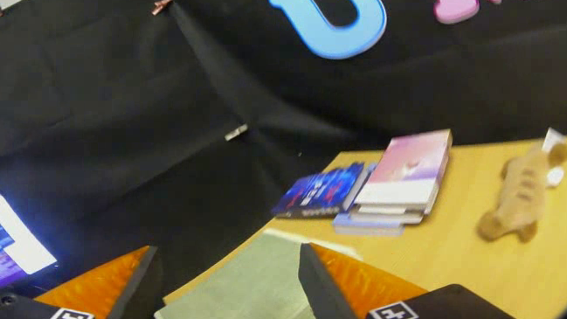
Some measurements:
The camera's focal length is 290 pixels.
Is pixel 34,208 more in the foreground than pixel 229,99?
Yep
Which is nearer to the camera, would you say: pixel 323,233 or pixel 223,202?
Pixel 323,233, by the look of it.
Determine the distance from pixel 226,158 to pixel 229,99.
They're about 290mm apart.
I'm trying to figure out how much farther back pixel 226,158 is than pixel 98,253. Any idea?
By about 310mm.
Please report the distance between the lens and pixel 21,260.
About 590mm from the camera.
